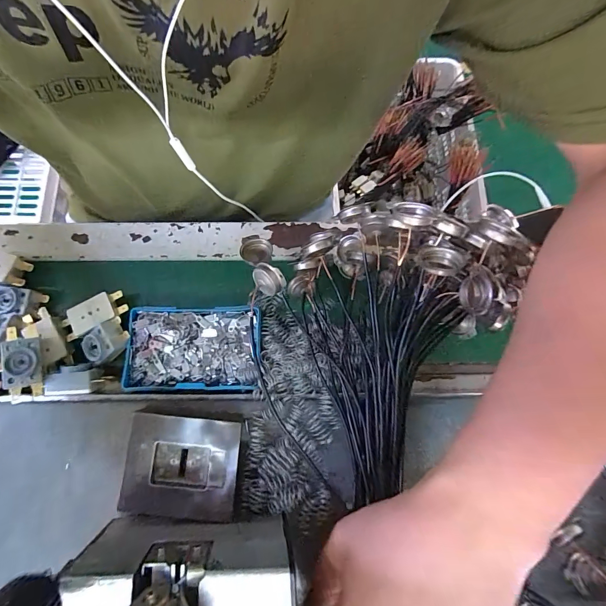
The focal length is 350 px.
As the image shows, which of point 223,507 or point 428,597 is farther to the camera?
point 223,507

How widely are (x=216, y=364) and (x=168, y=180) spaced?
0.181m

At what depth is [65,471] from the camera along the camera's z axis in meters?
0.263

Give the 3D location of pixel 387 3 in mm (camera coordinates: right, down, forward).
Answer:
(44, -160, 183)

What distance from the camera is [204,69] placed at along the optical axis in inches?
8.35

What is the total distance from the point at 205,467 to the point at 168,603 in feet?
0.265

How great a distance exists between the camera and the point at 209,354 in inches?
11.94

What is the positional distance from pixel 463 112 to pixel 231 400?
893 mm

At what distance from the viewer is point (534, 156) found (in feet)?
2.428

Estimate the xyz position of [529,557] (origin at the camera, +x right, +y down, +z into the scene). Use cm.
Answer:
(10.5, 11.9, 18.8)

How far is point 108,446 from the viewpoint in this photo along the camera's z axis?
0.882ft

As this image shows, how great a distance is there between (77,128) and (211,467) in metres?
0.281

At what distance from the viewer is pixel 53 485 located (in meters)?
0.261

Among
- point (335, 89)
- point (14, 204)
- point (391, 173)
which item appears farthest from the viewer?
point (391, 173)

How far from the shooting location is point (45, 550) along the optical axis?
9.94 inches

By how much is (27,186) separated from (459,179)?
2.813 feet

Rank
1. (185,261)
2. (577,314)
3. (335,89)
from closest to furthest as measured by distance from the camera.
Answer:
(577,314) → (335,89) → (185,261)

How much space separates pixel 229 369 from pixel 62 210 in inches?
20.00

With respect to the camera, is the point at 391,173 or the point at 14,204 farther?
the point at 391,173

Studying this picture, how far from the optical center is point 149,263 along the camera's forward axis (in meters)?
0.325

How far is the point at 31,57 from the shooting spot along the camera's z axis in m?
0.195

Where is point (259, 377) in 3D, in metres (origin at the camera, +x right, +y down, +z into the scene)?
(-0.039, 0.061, 0.296)

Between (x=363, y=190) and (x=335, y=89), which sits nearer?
(x=335, y=89)
